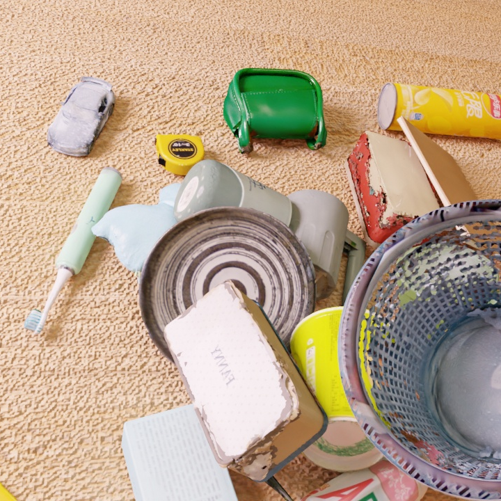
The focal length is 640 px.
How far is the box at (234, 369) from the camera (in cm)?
56.3
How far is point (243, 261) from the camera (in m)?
0.640
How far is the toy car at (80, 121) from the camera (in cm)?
79.0
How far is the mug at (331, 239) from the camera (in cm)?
73.9
